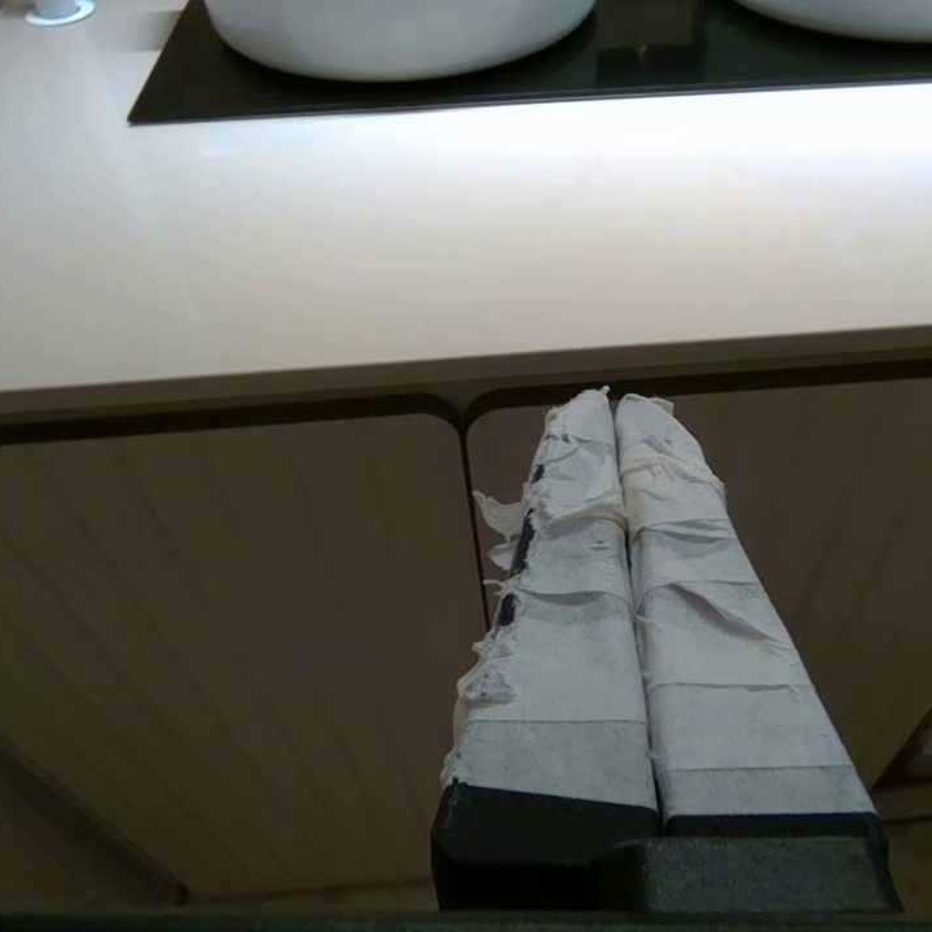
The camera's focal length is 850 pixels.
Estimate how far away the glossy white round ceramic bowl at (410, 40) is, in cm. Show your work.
True size ≈ 26.3 cm
Edges: (225, 40), (557, 40)
Size in the image = 557 - 225 = 332 px
Depth = focal length · true size / size in the image = 850 · 26.3 / 332 = 67.3 cm
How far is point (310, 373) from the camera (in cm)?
44.0
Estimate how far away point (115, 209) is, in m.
0.55
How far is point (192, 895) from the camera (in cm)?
112.0
